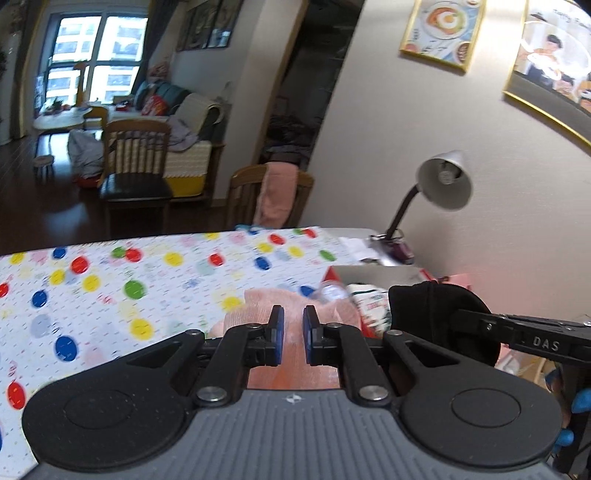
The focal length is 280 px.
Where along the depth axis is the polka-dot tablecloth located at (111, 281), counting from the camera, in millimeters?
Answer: 447 mm
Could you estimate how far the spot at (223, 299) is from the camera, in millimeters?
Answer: 515 mm
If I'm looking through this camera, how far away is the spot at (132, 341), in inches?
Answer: 14.5 in
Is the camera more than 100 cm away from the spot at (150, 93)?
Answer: Yes
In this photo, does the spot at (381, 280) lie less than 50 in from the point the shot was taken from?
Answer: Yes
